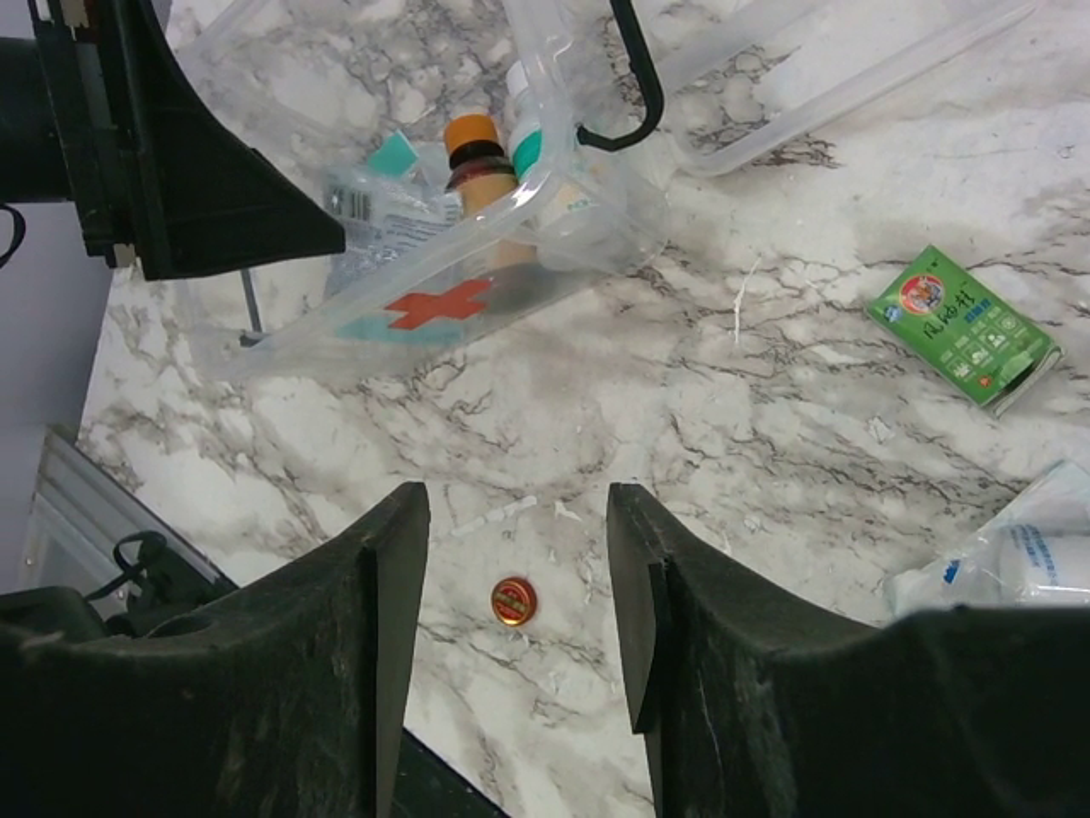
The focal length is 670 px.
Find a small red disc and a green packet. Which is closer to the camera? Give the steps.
Small red disc: at (511, 599), depth ~ 36.6 cm
Green packet: at (959, 326), depth ~ 24.8 cm
Compare the depths: 24.8 < 36.6
Closer: green packet
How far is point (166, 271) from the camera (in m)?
0.258
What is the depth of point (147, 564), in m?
0.537
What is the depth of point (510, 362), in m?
0.375
